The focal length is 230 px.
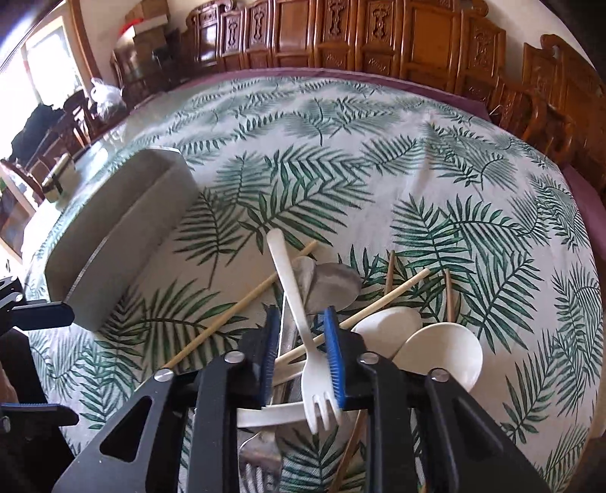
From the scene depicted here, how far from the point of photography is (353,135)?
0.905 feet

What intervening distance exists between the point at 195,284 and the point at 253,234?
66 mm

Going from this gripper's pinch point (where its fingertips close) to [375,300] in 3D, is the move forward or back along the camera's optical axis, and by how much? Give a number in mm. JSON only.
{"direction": "forward", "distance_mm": 28}

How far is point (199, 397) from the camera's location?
56 millimetres

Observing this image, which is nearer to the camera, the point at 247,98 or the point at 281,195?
the point at 281,195

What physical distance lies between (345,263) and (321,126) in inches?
8.78

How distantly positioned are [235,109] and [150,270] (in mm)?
351

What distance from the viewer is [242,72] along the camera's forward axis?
1023 millimetres

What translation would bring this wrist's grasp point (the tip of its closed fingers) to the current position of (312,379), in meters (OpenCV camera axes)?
(0.005, 0.030, -0.016)

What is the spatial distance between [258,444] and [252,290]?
112mm

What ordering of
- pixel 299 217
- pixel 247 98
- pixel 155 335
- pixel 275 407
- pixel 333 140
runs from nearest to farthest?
pixel 275 407 < pixel 155 335 < pixel 299 217 < pixel 333 140 < pixel 247 98

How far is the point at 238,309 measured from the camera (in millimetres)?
163

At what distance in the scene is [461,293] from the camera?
0.150 m

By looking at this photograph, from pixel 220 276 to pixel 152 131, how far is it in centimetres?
47.5

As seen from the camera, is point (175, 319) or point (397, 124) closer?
point (175, 319)

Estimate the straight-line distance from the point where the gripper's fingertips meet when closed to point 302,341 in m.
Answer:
0.016

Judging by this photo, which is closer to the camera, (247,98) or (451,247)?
(451,247)

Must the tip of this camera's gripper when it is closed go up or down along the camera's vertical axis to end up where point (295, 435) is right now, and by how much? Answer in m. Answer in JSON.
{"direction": "down", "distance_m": 0.074}

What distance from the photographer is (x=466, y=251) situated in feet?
0.553

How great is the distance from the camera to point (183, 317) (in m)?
0.163

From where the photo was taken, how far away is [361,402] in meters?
0.064

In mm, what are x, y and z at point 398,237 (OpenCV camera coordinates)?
(81, -15, 183)

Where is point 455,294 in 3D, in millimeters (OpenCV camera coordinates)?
(119, 30, 151)

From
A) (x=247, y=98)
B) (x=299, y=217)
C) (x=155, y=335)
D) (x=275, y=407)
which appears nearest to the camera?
(x=275, y=407)

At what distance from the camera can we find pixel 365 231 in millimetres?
190

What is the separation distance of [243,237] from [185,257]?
0.057m

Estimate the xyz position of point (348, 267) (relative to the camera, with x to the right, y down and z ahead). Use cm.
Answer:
(3.5, 0.9, 17.2)
